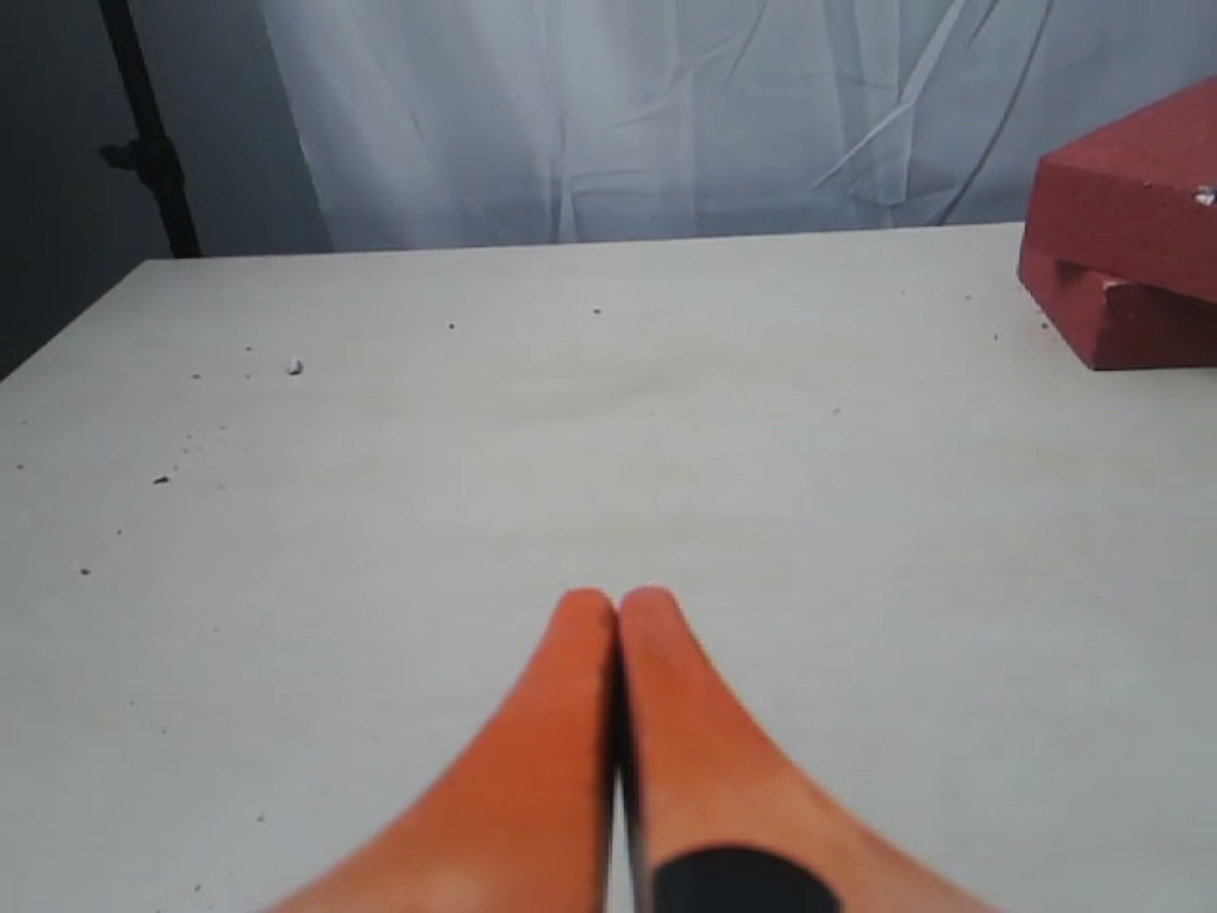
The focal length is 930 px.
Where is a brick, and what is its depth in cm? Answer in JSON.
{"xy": [1122, 324], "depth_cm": 47.1}
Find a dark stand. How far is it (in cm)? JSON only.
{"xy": [149, 153], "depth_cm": 71.1}
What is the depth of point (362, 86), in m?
0.675
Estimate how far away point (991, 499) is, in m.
0.405
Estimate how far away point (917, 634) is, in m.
0.346
